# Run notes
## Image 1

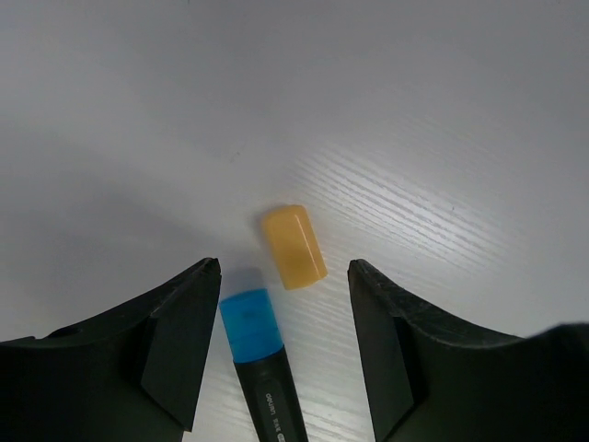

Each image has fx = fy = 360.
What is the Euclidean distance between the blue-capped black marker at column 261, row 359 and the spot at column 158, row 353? I'd say 10.0cm.
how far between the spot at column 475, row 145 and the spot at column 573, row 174 I'd say 6.6cm.
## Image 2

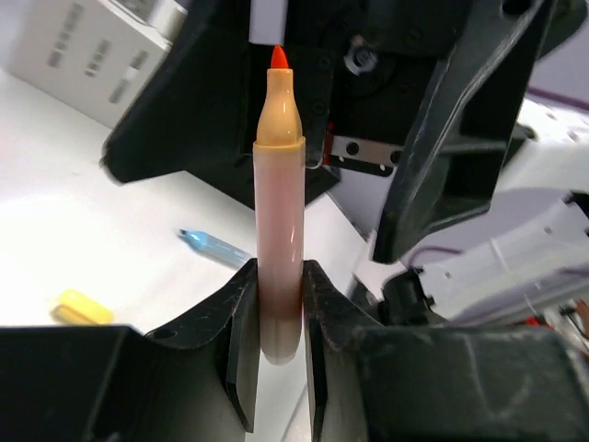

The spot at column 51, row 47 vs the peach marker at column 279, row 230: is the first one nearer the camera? No.
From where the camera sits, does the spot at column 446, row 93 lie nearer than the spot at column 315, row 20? Yes.
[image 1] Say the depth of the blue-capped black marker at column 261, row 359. That's 17.9cm.
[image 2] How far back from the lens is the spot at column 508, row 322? Around 74.9cm.
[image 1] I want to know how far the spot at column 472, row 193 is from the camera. The spot at column 472, row 193 sits about 20.4cm away.
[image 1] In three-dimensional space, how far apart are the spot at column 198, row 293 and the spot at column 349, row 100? It's about 13.0cm.
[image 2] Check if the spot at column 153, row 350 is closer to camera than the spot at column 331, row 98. Yes.
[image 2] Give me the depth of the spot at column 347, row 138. Roughly 16.1cm.
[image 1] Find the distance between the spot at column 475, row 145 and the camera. Somewhere near 20.3cm.
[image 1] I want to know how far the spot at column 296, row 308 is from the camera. Approximately 19.5cm.
